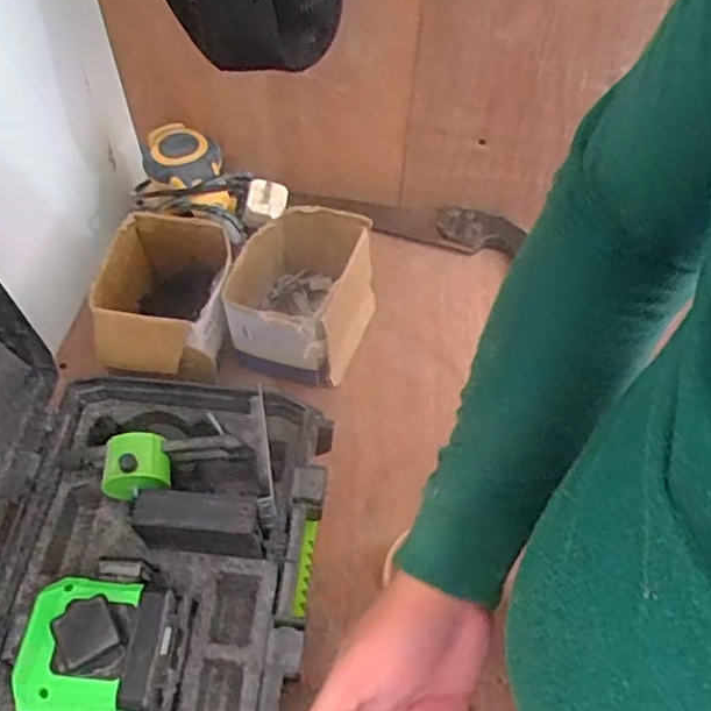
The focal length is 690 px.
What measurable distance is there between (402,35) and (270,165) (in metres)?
0.20

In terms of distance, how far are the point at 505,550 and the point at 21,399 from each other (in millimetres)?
400

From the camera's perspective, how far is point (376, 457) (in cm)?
64.0

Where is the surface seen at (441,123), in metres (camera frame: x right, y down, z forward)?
(0.088, -0.237, 0.714)

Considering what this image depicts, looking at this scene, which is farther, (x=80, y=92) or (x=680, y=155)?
(x=80, y=92)

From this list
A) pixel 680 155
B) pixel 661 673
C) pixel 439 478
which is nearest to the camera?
pixel 661 673

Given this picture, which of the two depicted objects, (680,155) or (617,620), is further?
(680,155)

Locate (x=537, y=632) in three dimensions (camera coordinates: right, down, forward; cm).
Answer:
(8.2, 12.5, 31.2)

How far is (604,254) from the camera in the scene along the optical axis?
1.283 ft

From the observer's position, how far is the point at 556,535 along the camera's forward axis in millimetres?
309

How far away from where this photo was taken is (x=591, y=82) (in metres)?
0.64

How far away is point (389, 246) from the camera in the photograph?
0.77m

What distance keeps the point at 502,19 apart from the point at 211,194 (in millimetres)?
302

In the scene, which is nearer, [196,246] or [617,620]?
[617,620]

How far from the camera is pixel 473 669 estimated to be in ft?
1.38

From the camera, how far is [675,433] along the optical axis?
259mm

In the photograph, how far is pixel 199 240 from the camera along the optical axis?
675 millimetres

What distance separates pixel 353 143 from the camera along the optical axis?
0.76 meters

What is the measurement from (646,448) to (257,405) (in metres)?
0.35

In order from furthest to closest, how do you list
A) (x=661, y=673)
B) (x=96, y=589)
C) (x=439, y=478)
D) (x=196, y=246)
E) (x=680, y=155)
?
(x=196, y=246)
(x=96, y=589)
(x=439, y=478)
(x=680, y=155)
(x=661, y=673)

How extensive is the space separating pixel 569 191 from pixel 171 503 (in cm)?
34.1

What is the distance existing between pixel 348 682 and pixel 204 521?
16.7cm

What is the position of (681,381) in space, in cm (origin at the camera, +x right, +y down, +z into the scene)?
(12.6, 1.0, 27.0)
